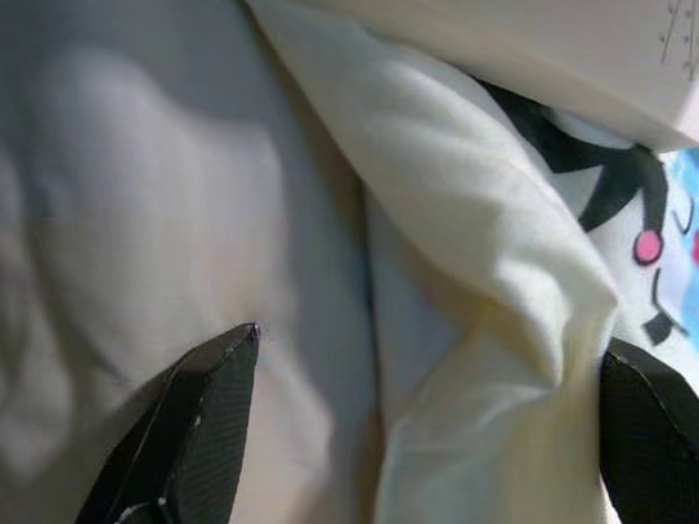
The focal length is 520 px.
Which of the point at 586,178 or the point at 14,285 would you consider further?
the point at 586,178

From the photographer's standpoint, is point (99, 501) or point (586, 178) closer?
point (99, 501)

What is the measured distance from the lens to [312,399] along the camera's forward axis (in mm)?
111

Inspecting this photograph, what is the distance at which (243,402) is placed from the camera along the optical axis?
100 millimetres

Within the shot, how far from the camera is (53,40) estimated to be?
93 mm

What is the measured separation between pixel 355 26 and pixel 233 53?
0.023 metres

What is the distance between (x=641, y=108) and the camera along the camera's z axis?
113 millimetres

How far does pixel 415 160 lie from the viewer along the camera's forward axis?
0.092m

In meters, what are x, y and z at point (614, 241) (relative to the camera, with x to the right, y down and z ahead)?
(0.067, -0.005, 0.131)

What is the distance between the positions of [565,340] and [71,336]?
86 mm

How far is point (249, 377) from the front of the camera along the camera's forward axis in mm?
103

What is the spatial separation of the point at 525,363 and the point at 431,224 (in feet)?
0.097

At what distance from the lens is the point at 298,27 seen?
0.097 m

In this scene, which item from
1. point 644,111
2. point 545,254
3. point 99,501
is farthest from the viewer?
point 644,111

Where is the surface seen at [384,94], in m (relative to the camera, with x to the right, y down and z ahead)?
(0.006, -0.029, 0.094)

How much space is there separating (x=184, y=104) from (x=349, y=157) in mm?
31

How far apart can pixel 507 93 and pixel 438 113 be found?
3.9cm

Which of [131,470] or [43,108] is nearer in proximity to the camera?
[131,470]

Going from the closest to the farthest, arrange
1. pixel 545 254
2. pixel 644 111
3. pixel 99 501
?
pixel 99 501 → pixel 545 254 → pixel 644 111

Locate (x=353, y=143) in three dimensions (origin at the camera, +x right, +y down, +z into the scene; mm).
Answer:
(1, -21, 98)

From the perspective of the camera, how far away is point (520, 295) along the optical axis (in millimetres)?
88

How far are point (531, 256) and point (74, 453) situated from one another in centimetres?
8.6

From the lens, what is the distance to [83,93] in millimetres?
96
